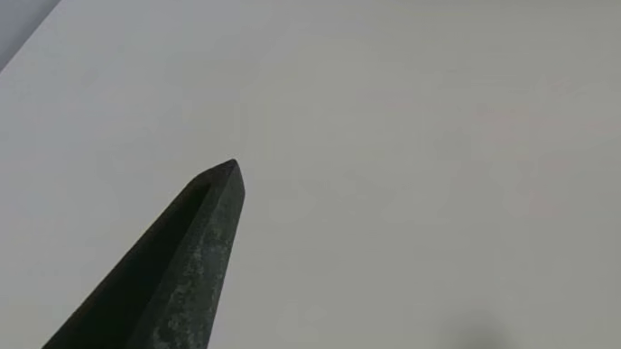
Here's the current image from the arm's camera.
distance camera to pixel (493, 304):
19.5cm.
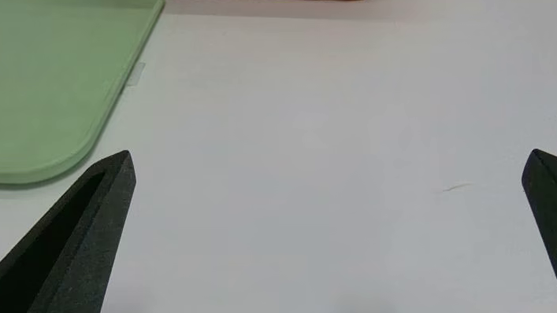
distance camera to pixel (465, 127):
31.4cm.
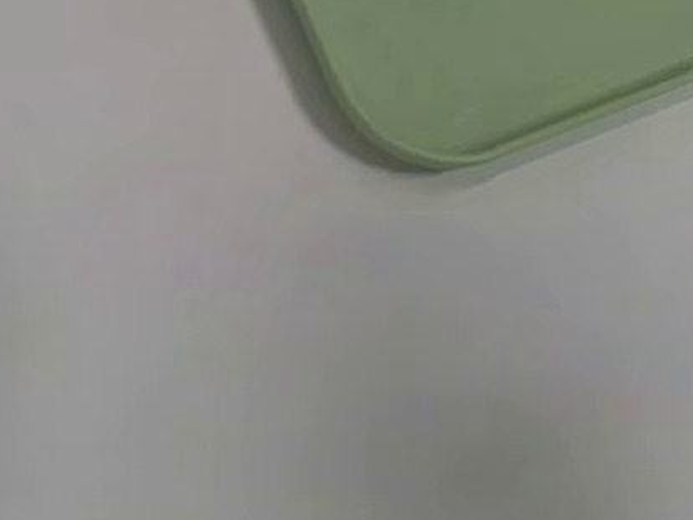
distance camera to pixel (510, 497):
29.5cm.
